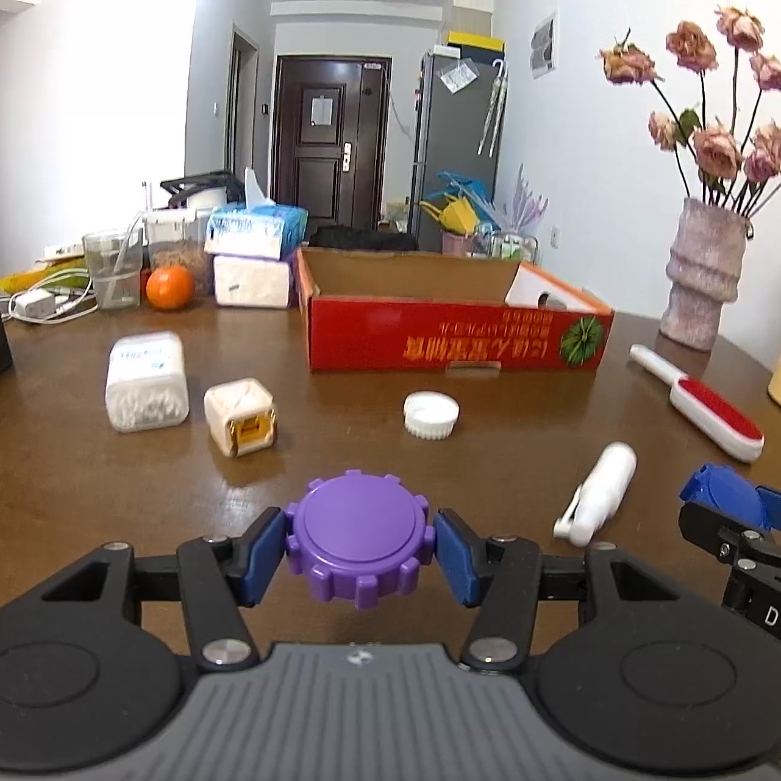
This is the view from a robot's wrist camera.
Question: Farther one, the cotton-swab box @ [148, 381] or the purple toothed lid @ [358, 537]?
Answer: The cotton-swab box

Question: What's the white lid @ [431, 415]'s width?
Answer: 4.1 cm

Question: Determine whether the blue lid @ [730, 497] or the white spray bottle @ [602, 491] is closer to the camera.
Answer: The blue lid

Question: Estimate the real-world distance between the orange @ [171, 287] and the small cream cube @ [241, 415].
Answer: 32.8 cm

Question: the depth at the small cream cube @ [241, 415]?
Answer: 29.1 cm

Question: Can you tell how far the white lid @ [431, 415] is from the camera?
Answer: 33.5 cm

